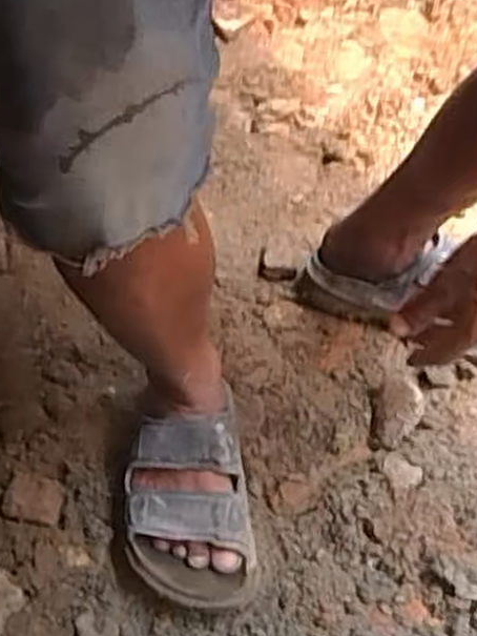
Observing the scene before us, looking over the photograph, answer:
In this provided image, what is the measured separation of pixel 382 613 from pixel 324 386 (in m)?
0.25

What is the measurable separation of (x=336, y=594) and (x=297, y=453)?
0.497 ft

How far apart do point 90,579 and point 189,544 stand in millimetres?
98

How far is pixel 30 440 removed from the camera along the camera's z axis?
0.74m

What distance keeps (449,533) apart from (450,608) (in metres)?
0.07

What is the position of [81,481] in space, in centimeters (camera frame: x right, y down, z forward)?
(-14.4, 15.0, 70.9)

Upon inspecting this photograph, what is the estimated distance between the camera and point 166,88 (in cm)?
36.6

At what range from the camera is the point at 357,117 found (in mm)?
1062

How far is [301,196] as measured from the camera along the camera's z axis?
3.265 ft

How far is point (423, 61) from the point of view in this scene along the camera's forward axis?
1119mm

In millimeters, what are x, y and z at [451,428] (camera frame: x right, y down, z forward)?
(201, 107, 754)

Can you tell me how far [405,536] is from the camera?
67.8 centimetres

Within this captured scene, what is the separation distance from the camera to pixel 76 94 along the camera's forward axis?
1.156 ft

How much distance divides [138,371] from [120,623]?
0.864 feet

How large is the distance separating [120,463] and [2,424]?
12.6 cm

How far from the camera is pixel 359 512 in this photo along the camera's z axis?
2.282ft

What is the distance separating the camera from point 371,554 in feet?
2.20

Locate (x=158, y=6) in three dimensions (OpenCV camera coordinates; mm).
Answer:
(-35, -130, 365)
